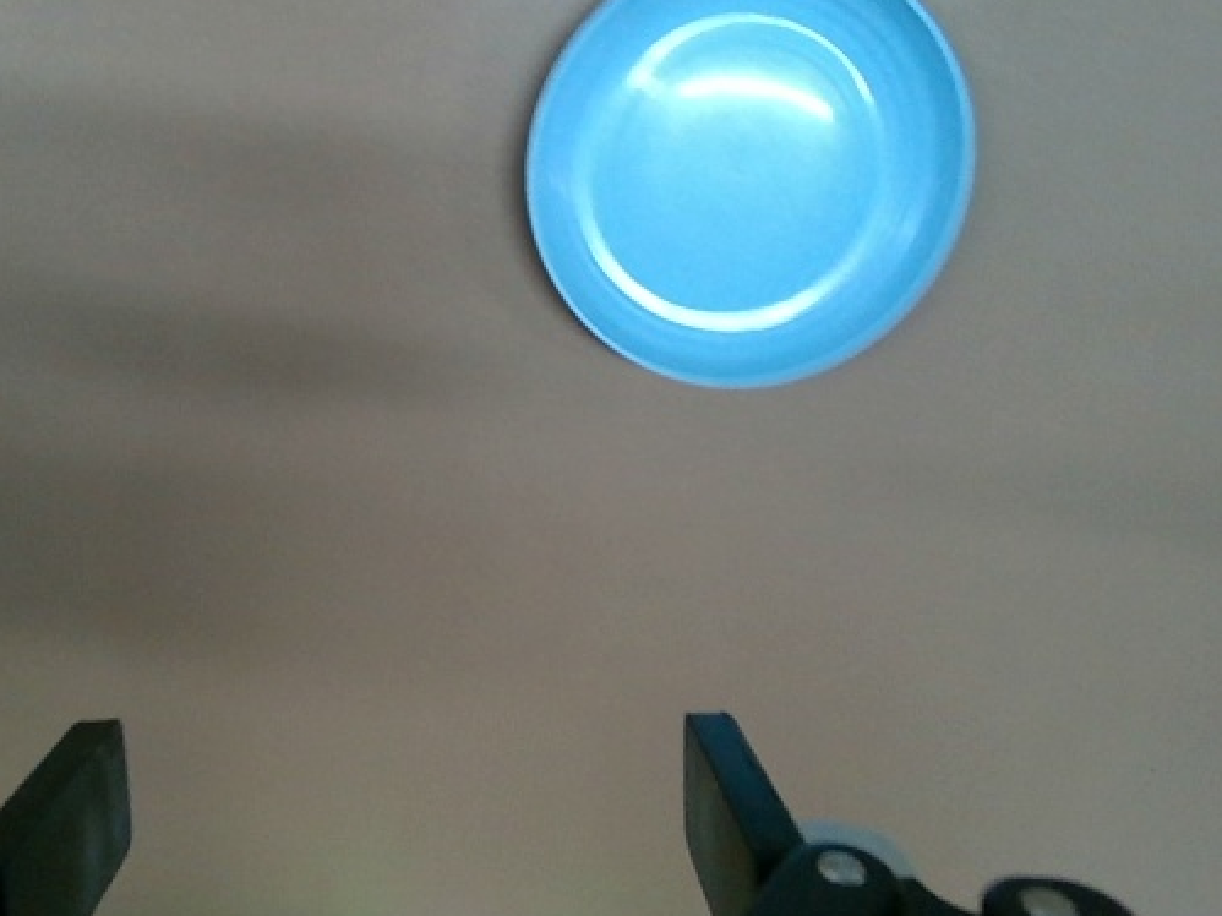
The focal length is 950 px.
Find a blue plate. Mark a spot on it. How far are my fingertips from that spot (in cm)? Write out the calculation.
Where the fingertips would meet: pixel (408, 728), depth ≈ 16.4 cm
Blue plate: pixel (750, 153), depth ≈ 44.0 cm
Ahead = object depth - fingertip depth = 44.0 - 16.4 = 27.6 cm
Right of the fingertips ≈ 14.1 cm
Down from the fingertips ≈ -16.7 cm
Distance = √(ahead² + right² + down²) = √(27.6² + 14.1² + (-16.7)²) = 35.2 cm
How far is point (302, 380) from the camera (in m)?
0.488
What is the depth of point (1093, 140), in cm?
43.5
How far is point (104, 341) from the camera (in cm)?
48.5
